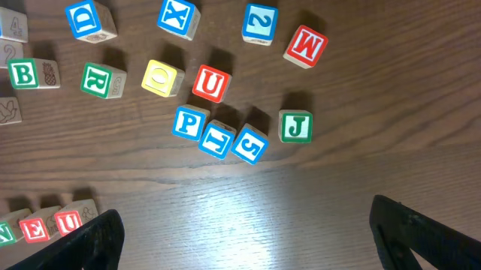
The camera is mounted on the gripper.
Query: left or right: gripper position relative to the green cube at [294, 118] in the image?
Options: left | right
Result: left
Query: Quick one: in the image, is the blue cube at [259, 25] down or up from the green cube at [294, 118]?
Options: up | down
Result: up
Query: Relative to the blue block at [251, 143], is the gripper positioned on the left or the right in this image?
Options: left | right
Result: left
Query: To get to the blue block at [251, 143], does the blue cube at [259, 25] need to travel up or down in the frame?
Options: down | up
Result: down
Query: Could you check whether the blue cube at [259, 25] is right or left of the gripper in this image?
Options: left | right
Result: right
